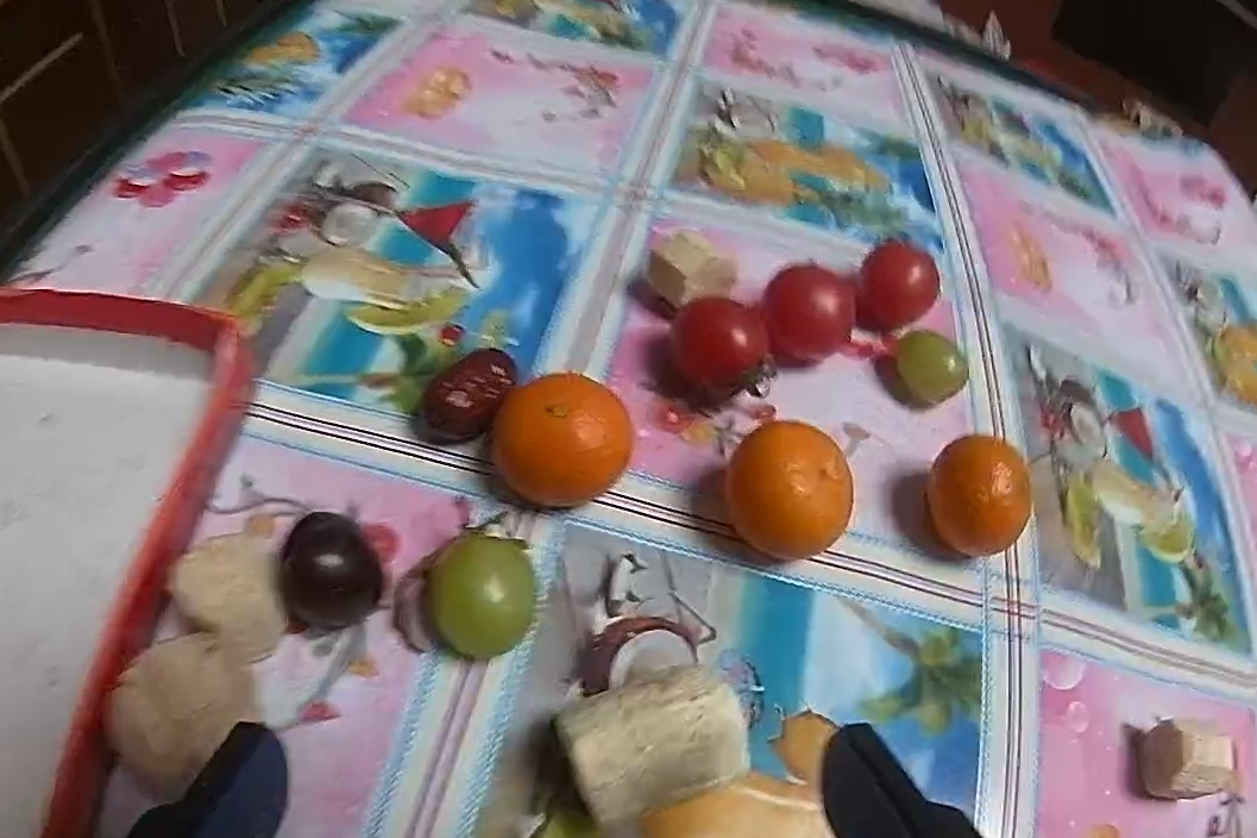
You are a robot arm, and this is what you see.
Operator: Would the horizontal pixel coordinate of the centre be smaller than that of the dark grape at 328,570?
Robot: no
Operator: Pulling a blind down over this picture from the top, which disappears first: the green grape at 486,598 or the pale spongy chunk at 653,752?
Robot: the green grape
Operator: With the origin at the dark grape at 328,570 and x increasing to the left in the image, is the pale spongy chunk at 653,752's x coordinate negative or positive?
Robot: negative
